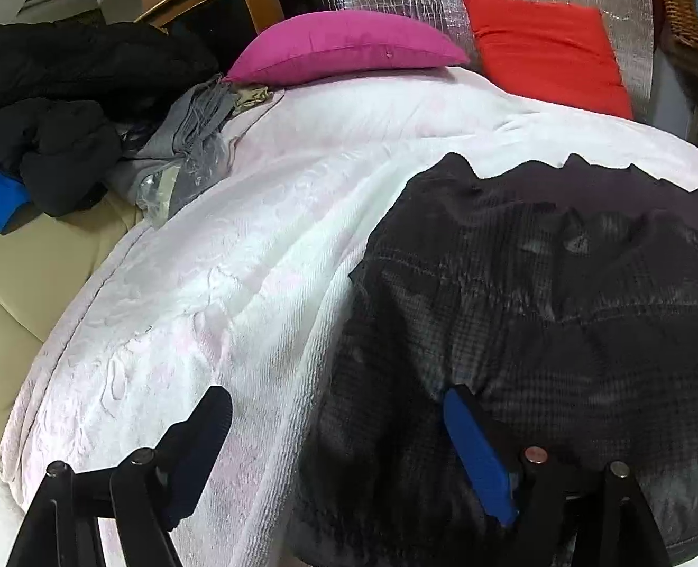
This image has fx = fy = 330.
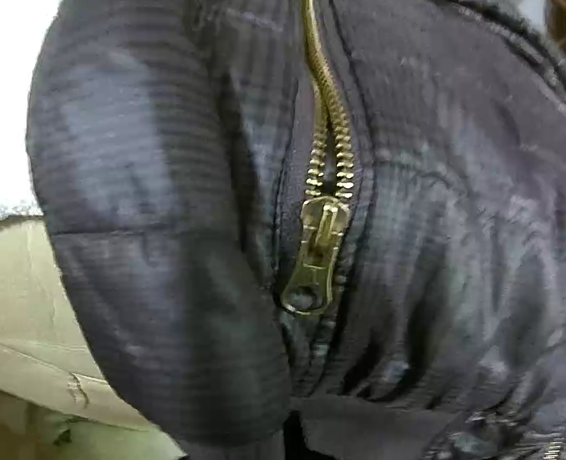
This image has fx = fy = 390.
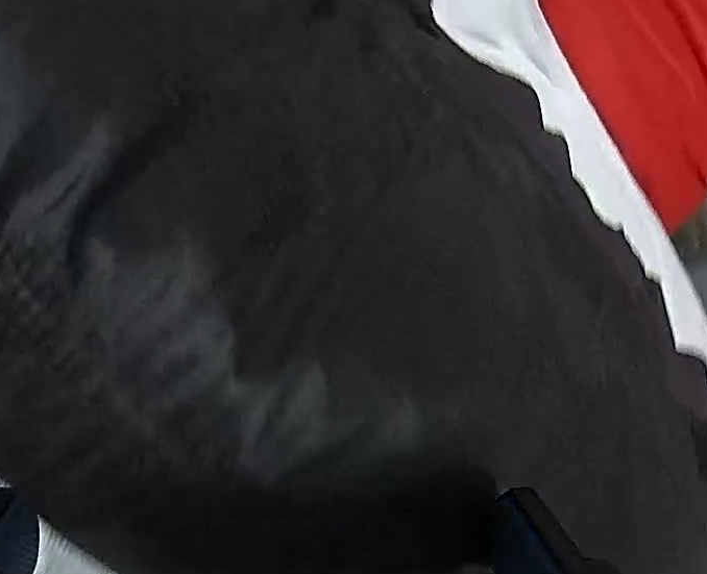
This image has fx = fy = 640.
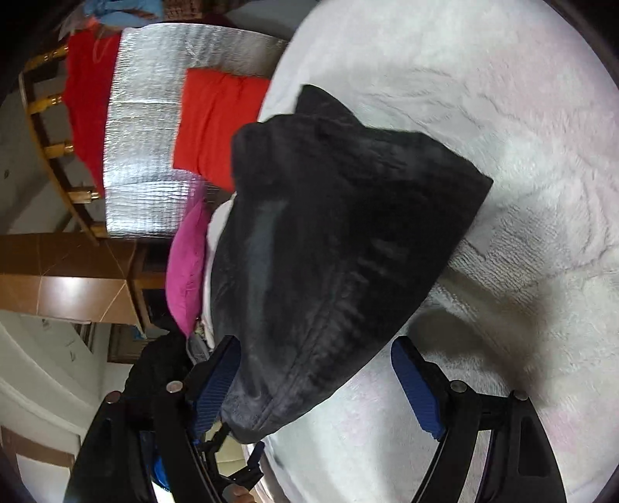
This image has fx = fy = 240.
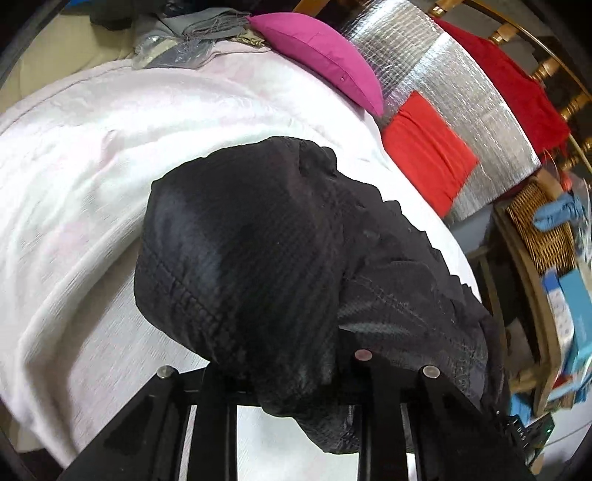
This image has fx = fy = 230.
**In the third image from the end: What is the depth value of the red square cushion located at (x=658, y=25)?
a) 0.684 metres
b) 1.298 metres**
a

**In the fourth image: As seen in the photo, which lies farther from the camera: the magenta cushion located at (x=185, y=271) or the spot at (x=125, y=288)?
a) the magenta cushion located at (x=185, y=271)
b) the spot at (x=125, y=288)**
b

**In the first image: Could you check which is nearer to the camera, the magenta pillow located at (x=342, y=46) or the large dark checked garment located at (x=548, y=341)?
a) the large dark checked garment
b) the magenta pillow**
a

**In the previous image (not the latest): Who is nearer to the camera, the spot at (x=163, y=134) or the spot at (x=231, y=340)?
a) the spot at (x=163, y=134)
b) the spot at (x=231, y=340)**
b

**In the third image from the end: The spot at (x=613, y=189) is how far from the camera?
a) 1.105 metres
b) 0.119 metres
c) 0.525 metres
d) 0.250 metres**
c

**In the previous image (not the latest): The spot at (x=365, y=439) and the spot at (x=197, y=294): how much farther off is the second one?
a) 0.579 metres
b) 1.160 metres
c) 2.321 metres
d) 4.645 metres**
a

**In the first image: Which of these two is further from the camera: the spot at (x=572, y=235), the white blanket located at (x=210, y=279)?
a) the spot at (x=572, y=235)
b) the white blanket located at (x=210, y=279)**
b

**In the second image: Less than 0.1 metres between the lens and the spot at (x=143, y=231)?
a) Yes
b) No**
a

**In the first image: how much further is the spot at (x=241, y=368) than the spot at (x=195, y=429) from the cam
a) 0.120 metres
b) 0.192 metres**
a

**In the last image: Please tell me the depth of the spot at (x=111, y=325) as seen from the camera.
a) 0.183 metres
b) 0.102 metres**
b

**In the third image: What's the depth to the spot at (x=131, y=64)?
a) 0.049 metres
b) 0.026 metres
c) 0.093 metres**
c

